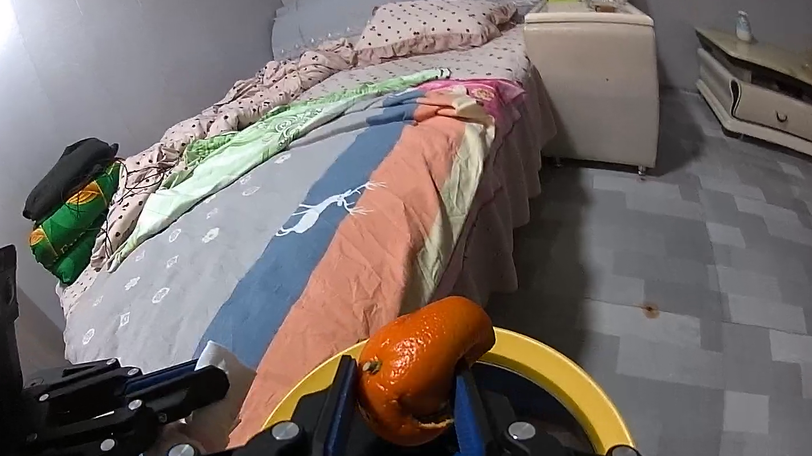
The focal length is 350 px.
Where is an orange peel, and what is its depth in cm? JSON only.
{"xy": [419, 373], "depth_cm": 10.6}
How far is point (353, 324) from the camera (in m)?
0.34
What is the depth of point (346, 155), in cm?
62.2
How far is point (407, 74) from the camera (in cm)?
125.2
